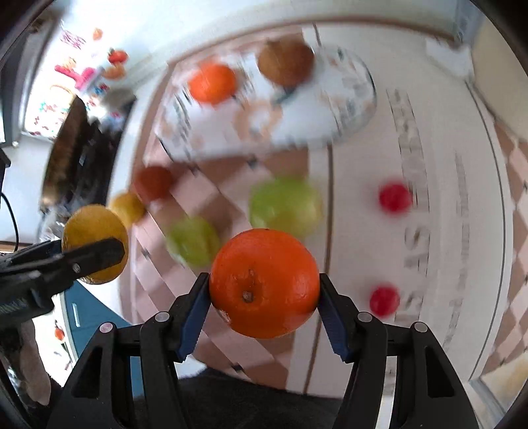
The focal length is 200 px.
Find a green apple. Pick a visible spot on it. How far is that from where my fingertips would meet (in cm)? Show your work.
Where the fingertips would meet: at (264, 280), depth ≈ 12.9 cm
Green apple: at (286, 204), depth ≈ 15.1 cm
Forward = object depth − fingertip depth = 15.1 − 12.9 = 2.2 cm
Right of the fingertips ≈ 1.7 cm
Down from the fingertips ≈ -5.1 cm
Distance = √(forward² + right² + down²) = √(2.2² + 1.7² + (-5.1)²) = 5.8 cm
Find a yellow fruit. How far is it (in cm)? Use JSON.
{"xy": [127, 204], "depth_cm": 24.2}
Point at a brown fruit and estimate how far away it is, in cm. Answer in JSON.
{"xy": [284, 61], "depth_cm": 15.6}
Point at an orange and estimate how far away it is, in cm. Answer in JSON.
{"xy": [264, 276], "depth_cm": 9.1}
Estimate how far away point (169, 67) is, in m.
0.333
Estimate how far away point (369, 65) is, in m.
0.176
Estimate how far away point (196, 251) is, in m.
0.187
